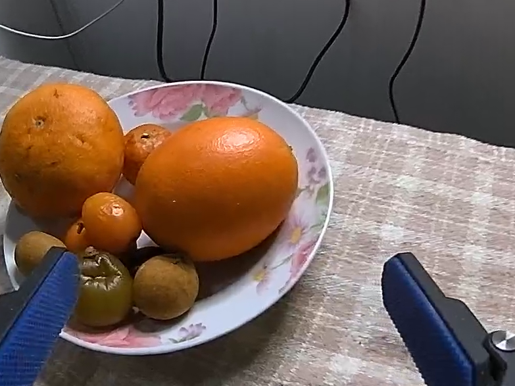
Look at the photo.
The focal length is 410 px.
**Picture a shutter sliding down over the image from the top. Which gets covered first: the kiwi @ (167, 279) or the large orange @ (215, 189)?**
the large orange

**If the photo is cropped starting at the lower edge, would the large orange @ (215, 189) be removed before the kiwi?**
no

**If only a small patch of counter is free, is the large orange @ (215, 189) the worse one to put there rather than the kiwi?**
yes

